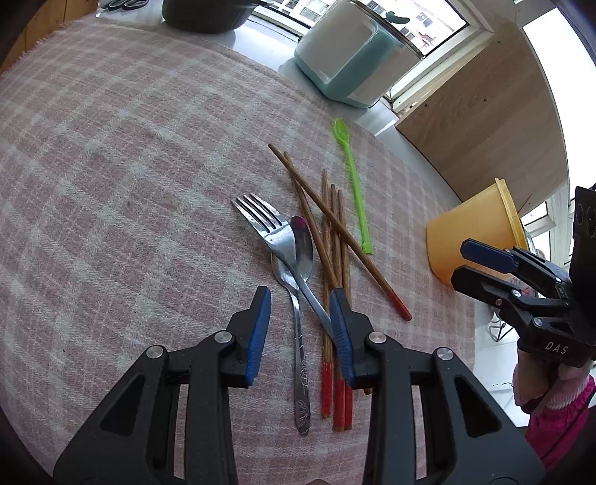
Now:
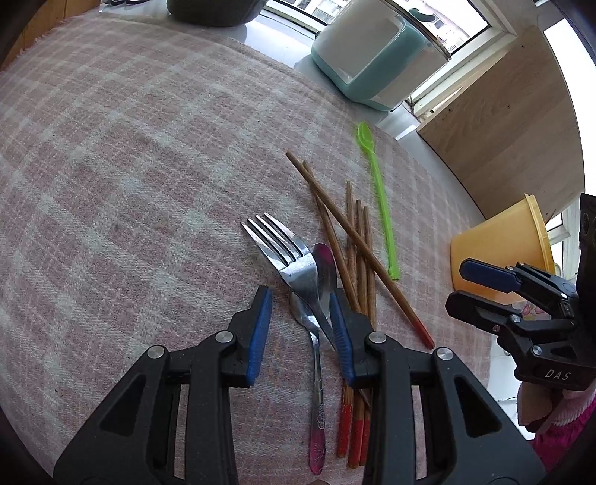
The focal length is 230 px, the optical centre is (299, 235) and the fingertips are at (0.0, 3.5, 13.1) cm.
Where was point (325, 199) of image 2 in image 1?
[303, 183]
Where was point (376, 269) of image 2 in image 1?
[350, 243]
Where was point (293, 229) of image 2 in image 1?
[275, 207]
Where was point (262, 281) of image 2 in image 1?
[248, 247]
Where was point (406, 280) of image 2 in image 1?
[379, 256]
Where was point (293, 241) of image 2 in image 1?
[277, 217]
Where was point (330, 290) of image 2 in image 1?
[306, 255]
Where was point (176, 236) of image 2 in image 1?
[178, 210]
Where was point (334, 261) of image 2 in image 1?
[310, 233]
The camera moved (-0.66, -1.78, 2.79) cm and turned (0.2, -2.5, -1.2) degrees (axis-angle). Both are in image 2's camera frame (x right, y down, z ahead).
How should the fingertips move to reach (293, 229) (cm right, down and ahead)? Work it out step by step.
Same point in image 1: (275, 207)
Lens distortion: small
With the camera's turn undone = (275, 207) rotated by (-0.2, 2.5, 1.2) degrees = (286, 208)
Shift in y = 208 - 229 = -21 px
Pixels from centre = 208 - 235 = -27 px
Depth = (focal length * move down - pixels from centre * move ahead) / shift = (230 * (-1.78) - (-27) * 2.79) / (-21) = (-409.4 - (-75.33)) / (-21) = -334.07 / (-21) = 15.9 cm
Right of the camera = (x - centre x) * depth / focal length = (293 - 299) * 15.9 / 230 = -0.4 cm
Down from the camera = (y - centre y) * depth / focal length = (229 - 235) * 15.9 / 230 = -0.4 cm
From the fingertips = (right, down, depth) - fingertips = (-0.4, -0.4, 15.9) - (0.0, 3.5, 13.1) = (-0.4, -3.9, 2.8) cm
Between the fingers? no
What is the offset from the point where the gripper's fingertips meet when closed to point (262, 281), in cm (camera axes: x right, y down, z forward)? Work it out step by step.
Same point in image 1: (248, 247)
Lens distortion: small
With the camera's turn undone = (248, 247) rotated by (-0.2, 2.5, 1.2) degrees = (258, 247)
Shift in y = 247 - 281 = -34 px
Pixels from centre = 247 - 235 = 12 px
Depth = (focal length * move down - pixels from centre * move ahead) / shift = (230 * (-1.78) - 12 * 2.79) / (-34) = (-409.4 - 33.48) / (-34) = -442.88 / (-34) = 13.0 cm
Right of the camera = (x - centre x) * depth / focal length = (262 - 299) * 13.0 / 230 = -2.1 cm
Down from the camera = (y - centre y) * depth / focal length = (281 - 235) * 13.0 / 230 = 2.6 cm
From the fingertips = (right, down, depth) - fingertips = (-2.1, 2.6, 13.0) - (0.0, 3.5, 13.1) = (-2.1, -0.9, -0.1) cm
Between the fingers? maybe
